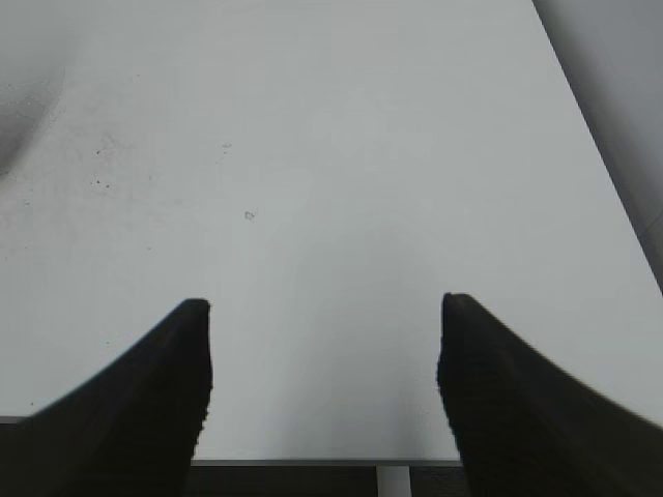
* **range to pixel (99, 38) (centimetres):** 54
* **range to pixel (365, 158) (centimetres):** 45
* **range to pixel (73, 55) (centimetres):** 52
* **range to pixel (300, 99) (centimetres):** 50
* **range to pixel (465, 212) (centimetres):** 42
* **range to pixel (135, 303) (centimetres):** 36
